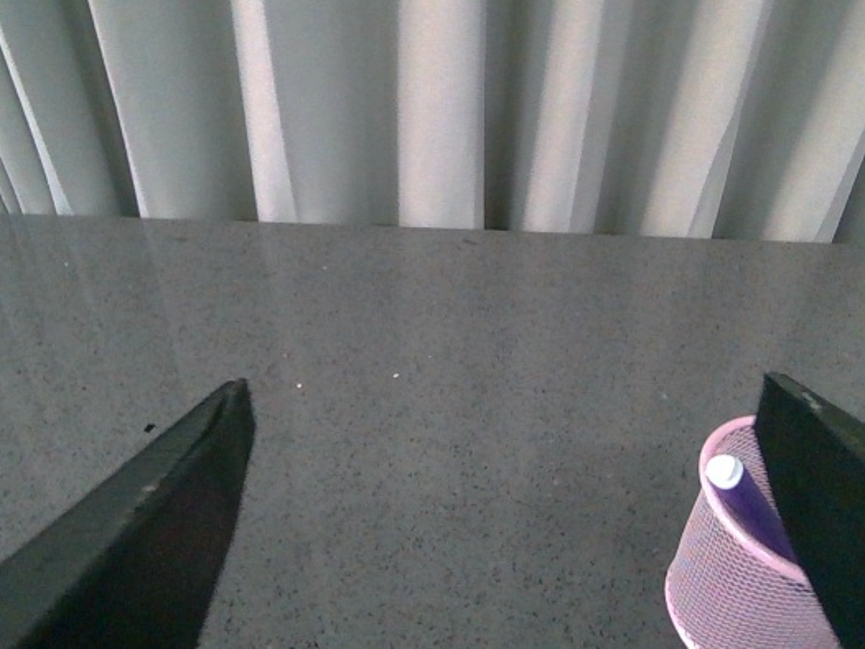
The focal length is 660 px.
Q: Distance from the end of the fingers to the cup at (x=725, y=575), please. Tell me briefly.
A: 23.6 cm.
